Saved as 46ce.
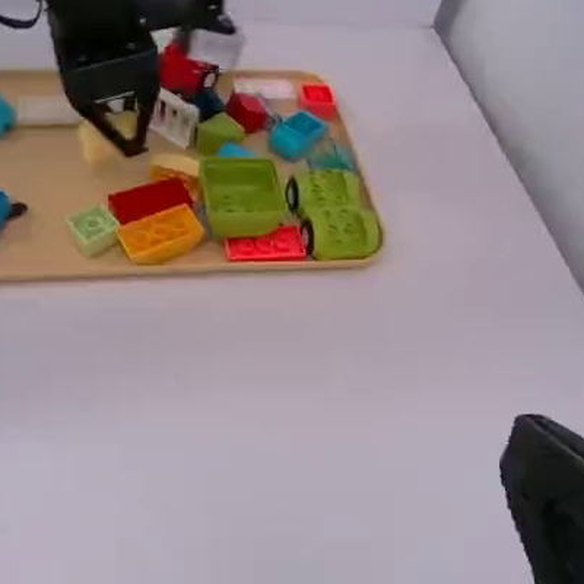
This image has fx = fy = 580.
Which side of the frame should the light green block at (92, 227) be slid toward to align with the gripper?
right
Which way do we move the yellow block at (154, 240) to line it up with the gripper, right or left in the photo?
right
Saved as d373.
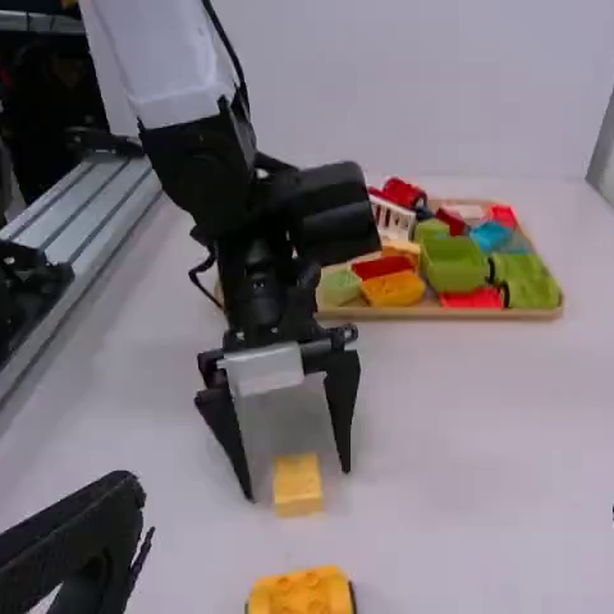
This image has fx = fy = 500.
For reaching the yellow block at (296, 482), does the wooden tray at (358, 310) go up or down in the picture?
down
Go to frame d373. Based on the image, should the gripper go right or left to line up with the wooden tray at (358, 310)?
left
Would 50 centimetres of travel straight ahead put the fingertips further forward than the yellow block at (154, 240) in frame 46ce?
yes
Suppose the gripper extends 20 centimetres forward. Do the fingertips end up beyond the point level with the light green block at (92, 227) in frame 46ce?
no
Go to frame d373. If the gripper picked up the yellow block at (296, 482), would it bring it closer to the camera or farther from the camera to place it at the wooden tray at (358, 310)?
farther
